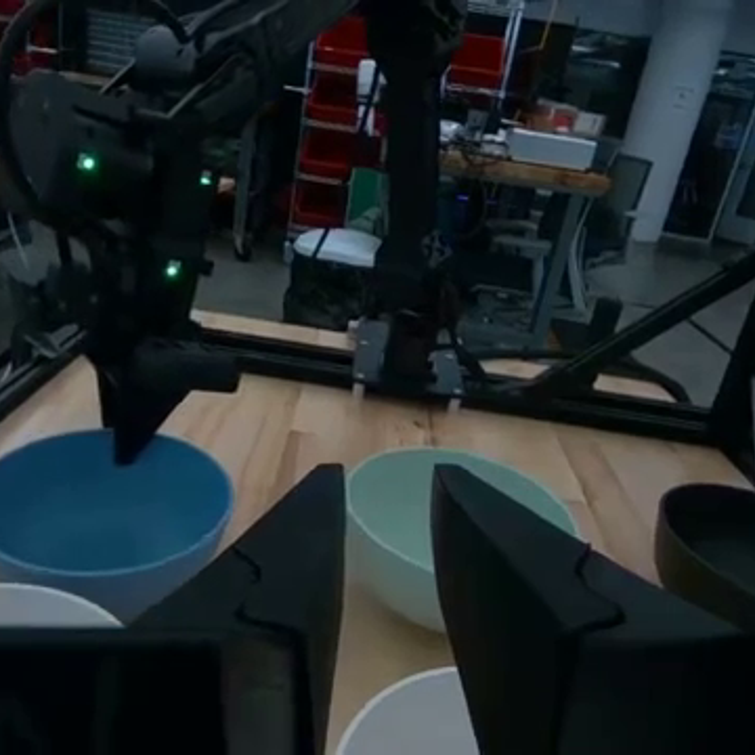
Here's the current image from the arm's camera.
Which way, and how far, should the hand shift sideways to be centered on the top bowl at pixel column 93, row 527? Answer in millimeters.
Left: 178mm.
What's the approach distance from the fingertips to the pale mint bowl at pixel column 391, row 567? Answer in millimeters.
Approx. 241mm.
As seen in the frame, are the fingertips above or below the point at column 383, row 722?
Above.
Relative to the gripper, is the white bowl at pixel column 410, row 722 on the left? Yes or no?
No.
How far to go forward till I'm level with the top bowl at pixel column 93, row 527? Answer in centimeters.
Approx. 30.3cm.
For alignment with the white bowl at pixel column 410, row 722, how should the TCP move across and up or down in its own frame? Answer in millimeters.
Right: 21mm / down: 188mm.
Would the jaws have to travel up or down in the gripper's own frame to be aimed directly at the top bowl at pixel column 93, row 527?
Down.
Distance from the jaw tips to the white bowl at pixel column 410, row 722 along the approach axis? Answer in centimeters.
Approx. 13.4cm.
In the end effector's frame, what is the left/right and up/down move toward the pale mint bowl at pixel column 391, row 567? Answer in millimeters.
Right: 20mm / down: 181mm.
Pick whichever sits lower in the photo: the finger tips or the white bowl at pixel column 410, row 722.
The white bowl at pixel column 410, row 722.
